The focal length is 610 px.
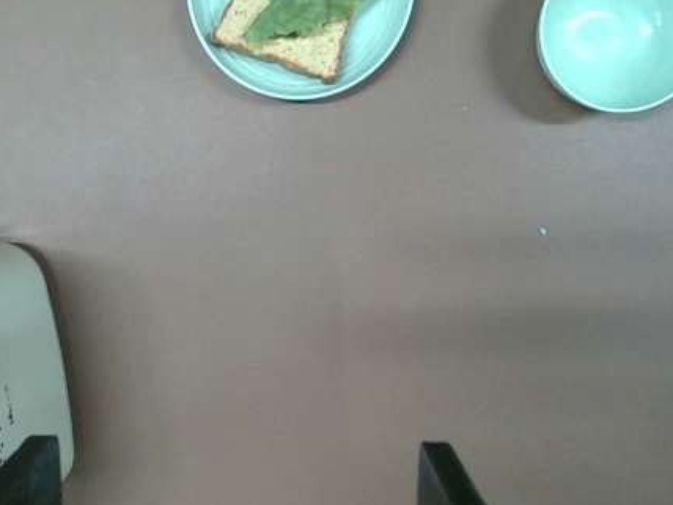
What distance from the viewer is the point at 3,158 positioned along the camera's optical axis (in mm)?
556

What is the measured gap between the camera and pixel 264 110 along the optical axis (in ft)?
1.830

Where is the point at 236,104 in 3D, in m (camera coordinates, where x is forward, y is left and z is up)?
(0.556, 0.093, 0.137)

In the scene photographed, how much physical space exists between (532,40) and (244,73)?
0.847 feet

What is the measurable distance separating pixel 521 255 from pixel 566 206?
60mm

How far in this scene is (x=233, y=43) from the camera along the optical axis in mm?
521

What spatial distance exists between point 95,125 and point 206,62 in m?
0.122

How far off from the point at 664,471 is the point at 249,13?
0.571 meters

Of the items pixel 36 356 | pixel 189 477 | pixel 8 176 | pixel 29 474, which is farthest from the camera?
pixel 189 477

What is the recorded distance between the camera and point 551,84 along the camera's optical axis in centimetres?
56.2

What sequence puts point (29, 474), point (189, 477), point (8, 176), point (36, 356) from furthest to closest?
point (189, 477)
point (8, 176)
point (36, 356)
point (29, 474)

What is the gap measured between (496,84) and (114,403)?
473 millimetres

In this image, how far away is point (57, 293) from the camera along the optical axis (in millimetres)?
573

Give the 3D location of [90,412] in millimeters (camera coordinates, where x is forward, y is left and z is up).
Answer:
(588, 246, -160)

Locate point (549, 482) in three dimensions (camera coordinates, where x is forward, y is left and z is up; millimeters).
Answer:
(606, -203, -220)

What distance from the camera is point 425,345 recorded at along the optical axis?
1.927 ft

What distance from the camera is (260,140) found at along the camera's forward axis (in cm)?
56.1

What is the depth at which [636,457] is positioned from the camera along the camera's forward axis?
60.4cm

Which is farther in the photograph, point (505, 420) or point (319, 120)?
point (505, 420)

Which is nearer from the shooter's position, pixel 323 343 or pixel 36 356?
pixel 36 356

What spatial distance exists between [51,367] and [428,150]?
15.69 inches

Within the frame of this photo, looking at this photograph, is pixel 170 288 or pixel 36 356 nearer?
pixel 36 356

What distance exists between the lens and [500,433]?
599 millimetres
